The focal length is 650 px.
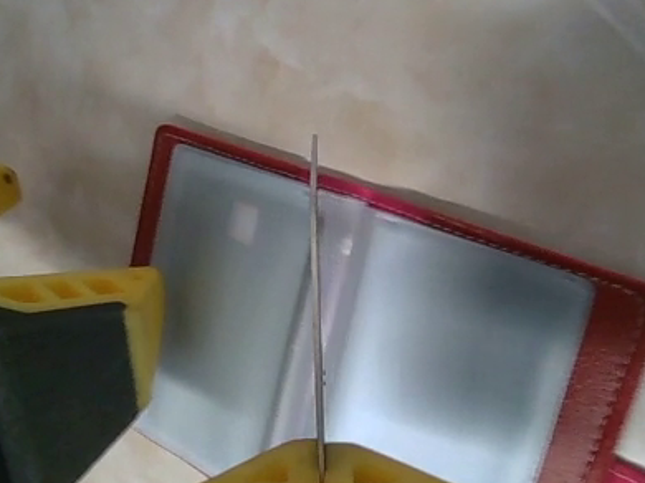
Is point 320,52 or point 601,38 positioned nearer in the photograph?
point 601,38

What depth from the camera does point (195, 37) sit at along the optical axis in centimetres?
21.1

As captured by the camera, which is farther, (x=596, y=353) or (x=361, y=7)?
(x=361, y=7)

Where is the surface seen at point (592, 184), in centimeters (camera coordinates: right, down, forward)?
(6.1, -1.3, 14.6)

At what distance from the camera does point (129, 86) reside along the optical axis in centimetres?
23.0

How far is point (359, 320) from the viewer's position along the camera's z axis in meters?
0.178

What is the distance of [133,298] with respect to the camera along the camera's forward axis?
0.170 metres

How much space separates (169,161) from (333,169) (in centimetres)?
6.2

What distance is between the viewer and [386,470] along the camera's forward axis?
81 millimetres

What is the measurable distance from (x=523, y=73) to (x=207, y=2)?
4.22 inches

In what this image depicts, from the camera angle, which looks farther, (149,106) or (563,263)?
(149,106)

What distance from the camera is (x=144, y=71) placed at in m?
0.225

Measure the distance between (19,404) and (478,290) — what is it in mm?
110

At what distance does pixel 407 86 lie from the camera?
0.557 ft

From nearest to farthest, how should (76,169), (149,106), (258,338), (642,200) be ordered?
(642,200) < (258,338) < (149,106) < (76,169)

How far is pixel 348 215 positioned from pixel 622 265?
0.071 meters

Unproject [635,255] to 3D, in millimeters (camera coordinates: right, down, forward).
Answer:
(68, 3, 142)

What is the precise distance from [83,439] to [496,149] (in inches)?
4.98

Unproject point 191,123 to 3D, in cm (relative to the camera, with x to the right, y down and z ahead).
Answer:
(-4.3, -3.9, 21.4)

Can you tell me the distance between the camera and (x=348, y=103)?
0.591 feet

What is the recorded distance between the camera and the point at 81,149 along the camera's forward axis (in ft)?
0.809

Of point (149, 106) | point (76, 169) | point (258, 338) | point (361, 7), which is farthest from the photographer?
point (76, 169)

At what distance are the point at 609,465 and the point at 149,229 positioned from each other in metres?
0.153
